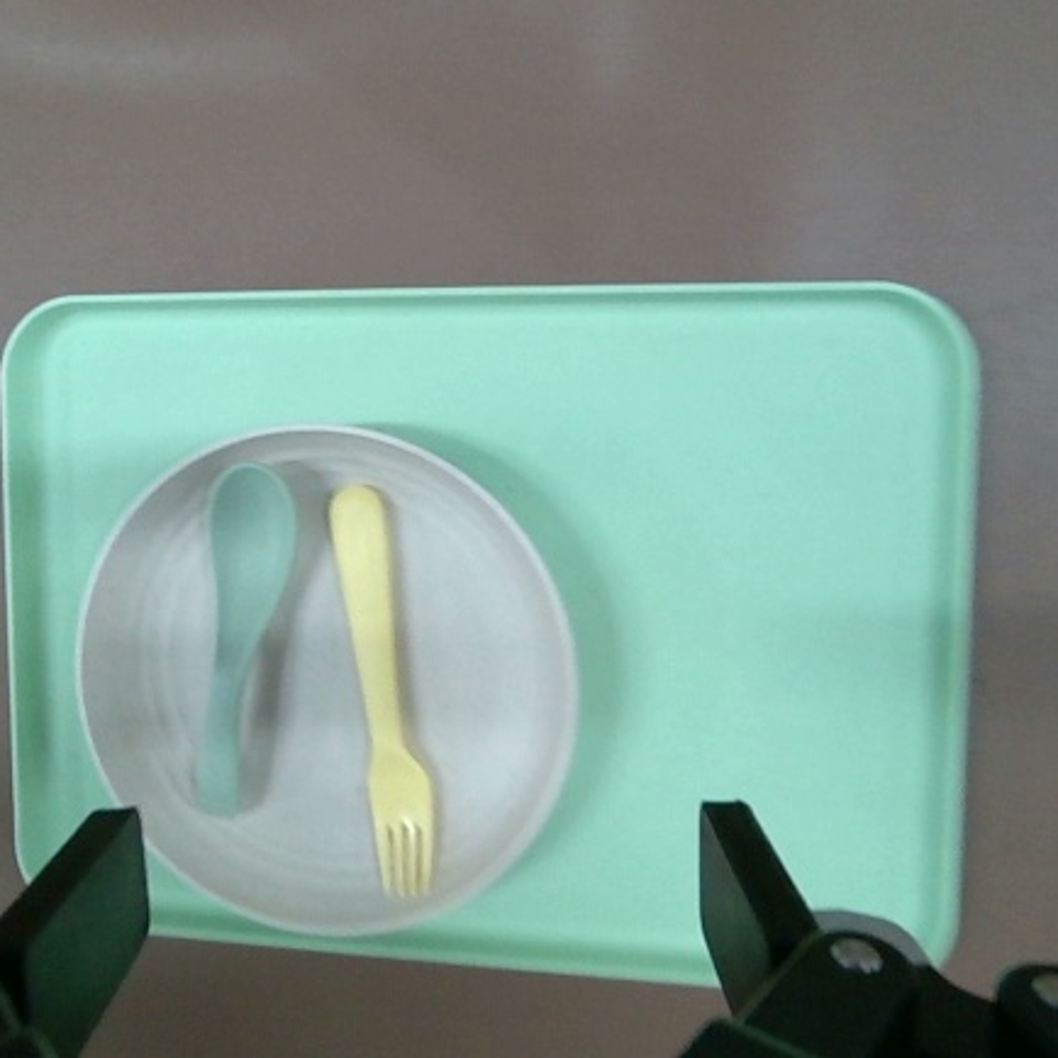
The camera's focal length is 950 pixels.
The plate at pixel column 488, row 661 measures 19 centimeters across.
